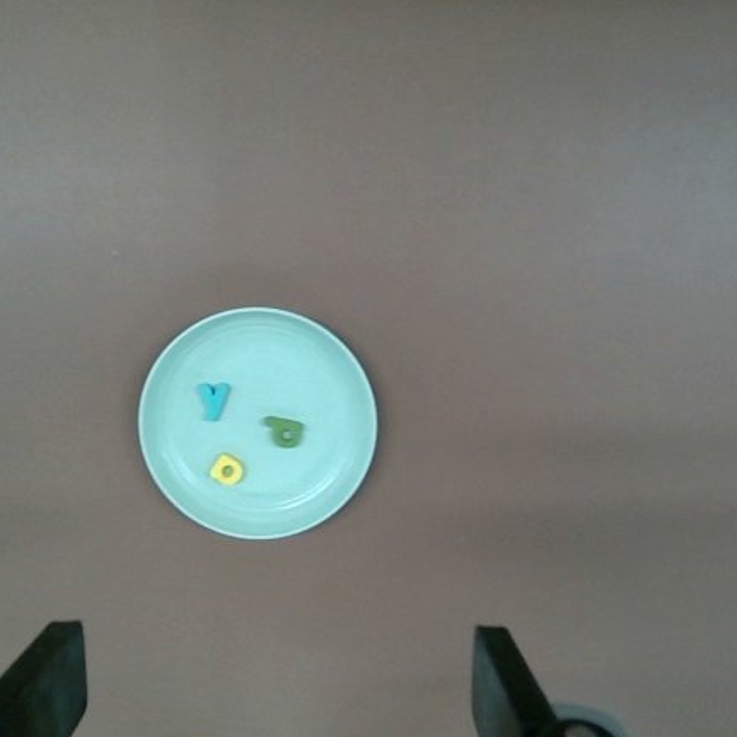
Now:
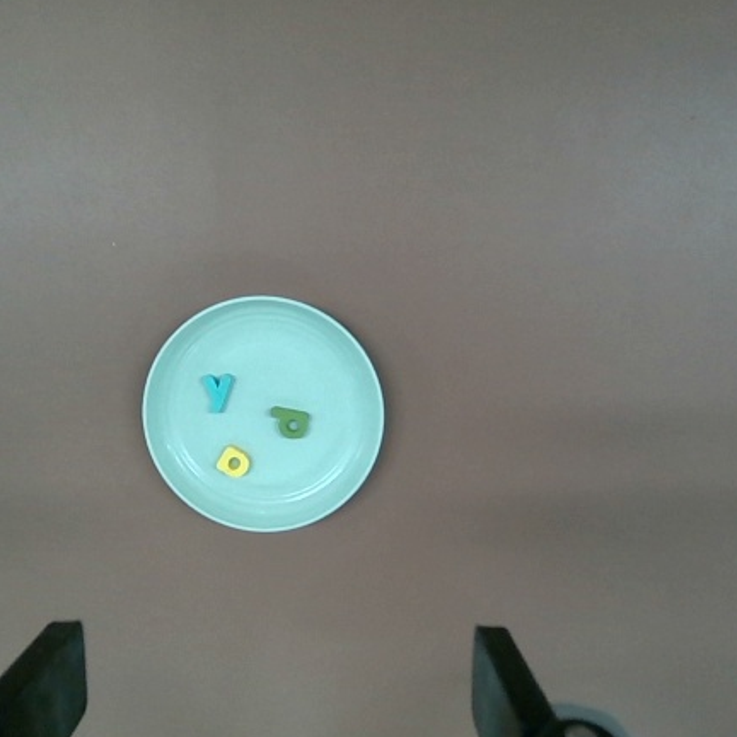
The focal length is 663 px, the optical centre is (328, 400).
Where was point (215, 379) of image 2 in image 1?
[211, 388]
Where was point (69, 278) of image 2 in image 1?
[68, 285]
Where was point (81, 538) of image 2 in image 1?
[72, 542]
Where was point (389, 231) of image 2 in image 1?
[386, 247]
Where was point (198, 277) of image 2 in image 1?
[197, 287]
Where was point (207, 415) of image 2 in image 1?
[202, 423]
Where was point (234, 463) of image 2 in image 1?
[227, 471]
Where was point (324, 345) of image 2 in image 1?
[320, 357]
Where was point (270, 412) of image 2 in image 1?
[264, 421]
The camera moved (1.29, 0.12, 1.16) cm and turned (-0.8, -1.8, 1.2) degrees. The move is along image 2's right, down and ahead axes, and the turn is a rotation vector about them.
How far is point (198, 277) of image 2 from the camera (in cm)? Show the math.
Same point in image 1: (197, 287)
Lens distortion: small
With the camera's turn undone = (197, 287) rotated by (0.8, 1.8, -1.2) degrees = (216, 281)
Disparity in x = 216 - 198 = 18 px
Pixels from centre = 216 - 328 = -112 px
Depth = (focal length * move right - pixels from centre * move ahead) / disparity = (663 * 1.29 - (-112) * 1.16) / 18 = (855.27 - (-129.92)) / 18 = 985.19 / 18 = 54.7 cm
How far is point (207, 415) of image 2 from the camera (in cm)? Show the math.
Same point in image 1: (202, 423)
Lens distortion: small
With the camera's turn undone = (202, 423) rotated by (0.8, 1.8, -1.2) degrees = (224, 416)
Disparity in x = 224 - 207 = 17 px
Pixels from centre = 224 - 328 = -104 px
Depth = (focal length * move right - pixels from centre * move ahead) / disparity = (663 * 1.29 - (-104) * 1.16) / 17 = (855.27 - (-120.64)) / 17 = 975.91 / 17 = 57.4 cm
